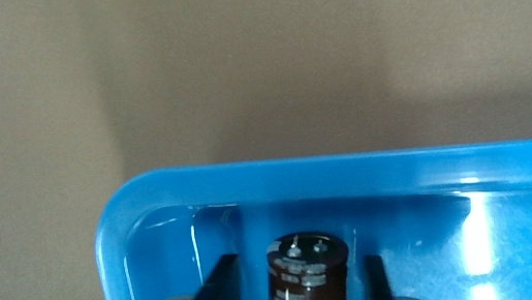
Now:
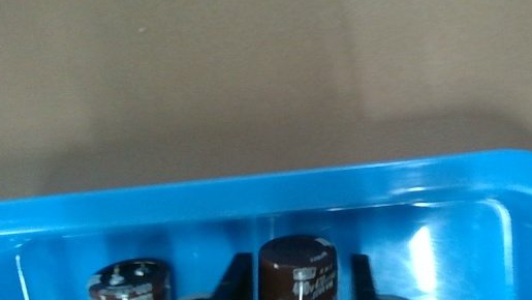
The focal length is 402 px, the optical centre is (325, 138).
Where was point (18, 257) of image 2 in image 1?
[192, 227]
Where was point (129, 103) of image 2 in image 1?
[321, 62]
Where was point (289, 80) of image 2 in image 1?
[513, 34]
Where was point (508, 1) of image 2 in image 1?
out of view
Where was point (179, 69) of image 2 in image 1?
[381, 23]
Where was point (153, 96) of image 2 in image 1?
[349, 54]
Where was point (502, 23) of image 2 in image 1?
out of view
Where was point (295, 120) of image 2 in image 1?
[516, 81]
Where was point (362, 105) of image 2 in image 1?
out of view
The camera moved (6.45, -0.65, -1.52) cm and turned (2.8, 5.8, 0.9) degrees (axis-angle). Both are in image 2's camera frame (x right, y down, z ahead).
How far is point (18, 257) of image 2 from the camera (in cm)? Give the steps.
Match in image 1: (192, 227)
Lens distortion: small
With the camera's turn undone = (192, 227) rotated by (-2.8, -5.8, -0.9) degrees = (145, 254)
Shift in x = 145 - 18 = 127 px
Pixels from centre = 145 - 325 = -180 px
Depth = (focal length · move right - pixels from centre · move ahead) / shift = (402 · 6.45 - (-180) · (-1.52)) / 127 = (2592.9 - 273.6) / 127 = 2319.3 / 127 = 18.3 cm
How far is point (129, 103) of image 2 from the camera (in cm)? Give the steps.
Match in image 1: (321, 62)
Lens distortion: small
With the camera's turn undone = (321, 62) rotated by (-2.8, -5.8, -0.9) degrees = (279, 82)
Shift in x = 279 - 129 = 150 px
Pixels from centre = 279 - 325 = -46 px
Depth = (focal length · move right - pixels from centre · move ahead) / shift = (402 · 6.45 - (-46) · (-1.52)) / 150 = (2592.9 - 69.92) / 150 = 2522.98 / 150 = 16.8 cm
